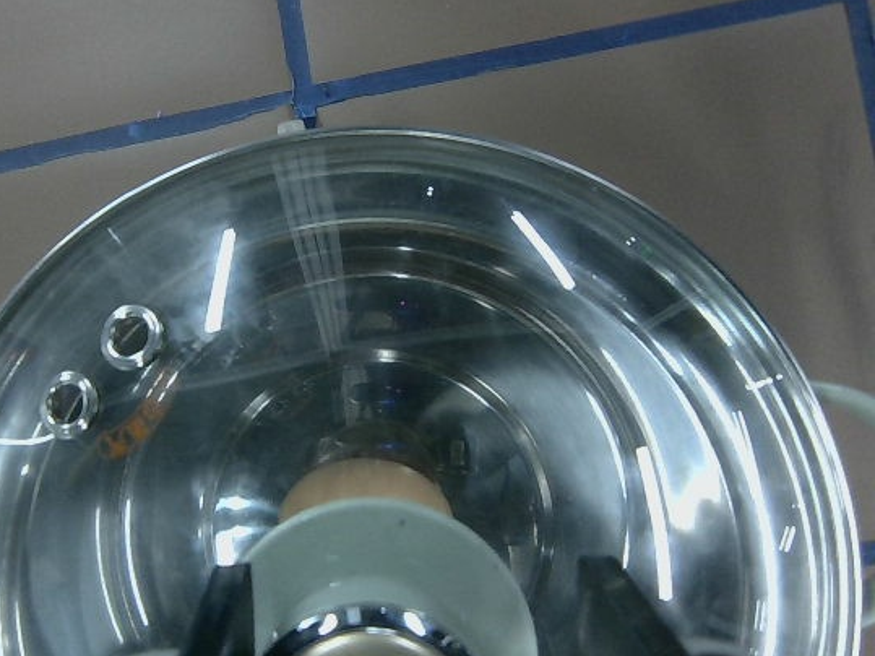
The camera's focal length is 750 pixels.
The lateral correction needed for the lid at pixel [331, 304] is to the left.
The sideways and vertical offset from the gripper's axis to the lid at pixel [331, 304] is 0.8 inches left and 2.3 inches up.
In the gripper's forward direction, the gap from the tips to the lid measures 2.9 inches.
